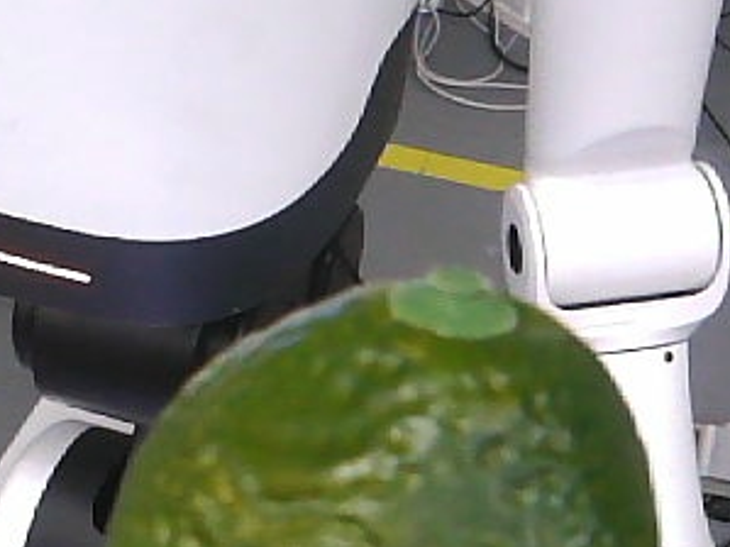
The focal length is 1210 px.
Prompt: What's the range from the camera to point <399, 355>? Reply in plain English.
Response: Point <399, 355> sits about 9.6 centimeters away.

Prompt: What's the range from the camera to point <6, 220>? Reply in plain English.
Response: Point <6, 220> sits about 53.9 centimeters away.

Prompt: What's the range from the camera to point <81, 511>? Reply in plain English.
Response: Point <81, 511> sits about 92.5 centimeters away.

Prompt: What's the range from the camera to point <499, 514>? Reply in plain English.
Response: Point <499, 514> sits about 9.0 centimeters away.

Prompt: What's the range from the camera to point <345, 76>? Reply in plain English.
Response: Point <345, 76> sits about 51.8 centimeters away.

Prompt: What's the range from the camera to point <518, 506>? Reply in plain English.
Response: Point <518, 506> sits about 9.1 centimeters away.

